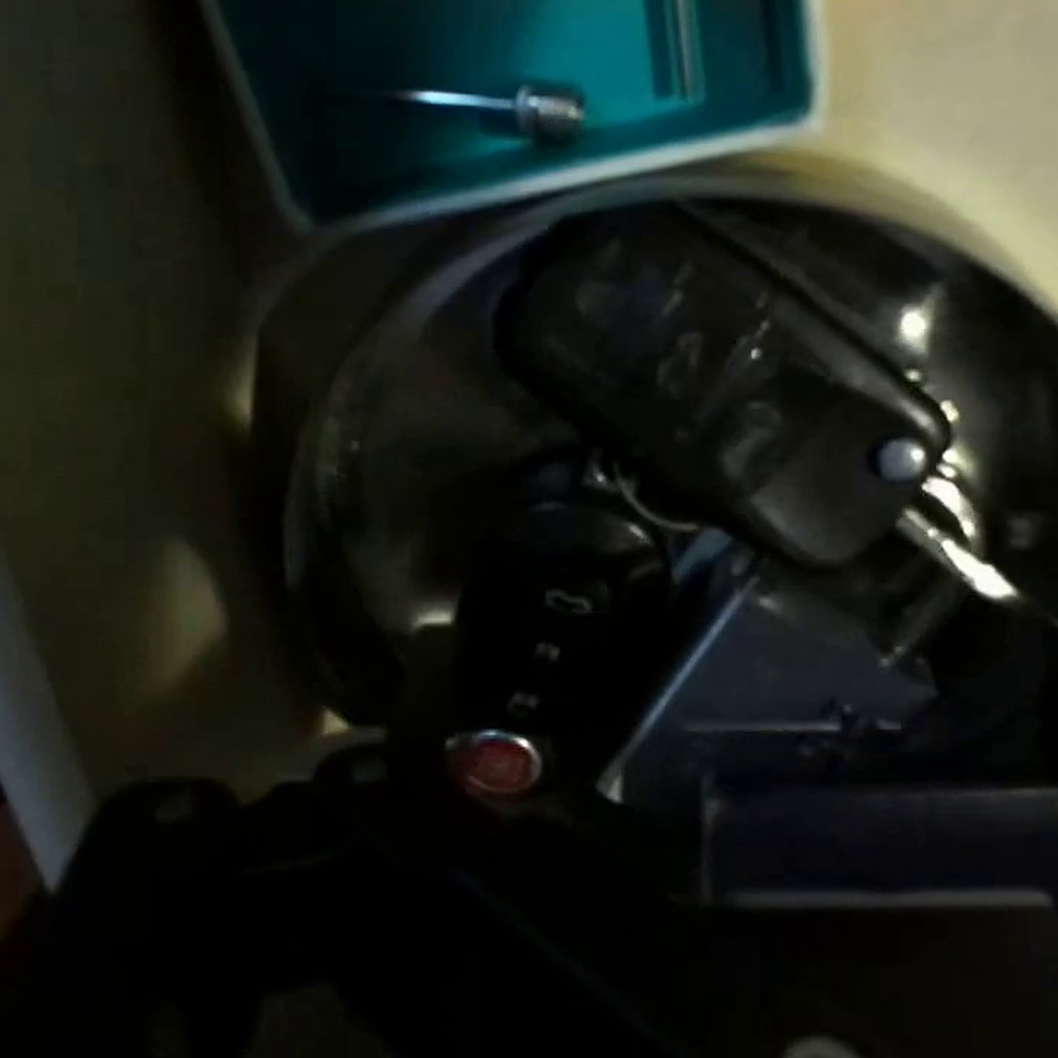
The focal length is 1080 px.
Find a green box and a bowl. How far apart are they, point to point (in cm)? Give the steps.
Green box: at (432, 153), depth ~ 14.6 cm
Bowl: at (418, 381), depth ~ 16.6 cm
Gap in the image plane ~ 2.8 cm
Depth gap = 16.6 - 14.6 = 2.0 cm
Straight-line distance = sqrt(gap in the image plane**2 + depth gap**2) = sqrt(2.8**2 + 2.0**2) = 3.4 cm
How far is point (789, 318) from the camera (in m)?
0.148
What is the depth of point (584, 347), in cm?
15.2
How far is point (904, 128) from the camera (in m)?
0.141
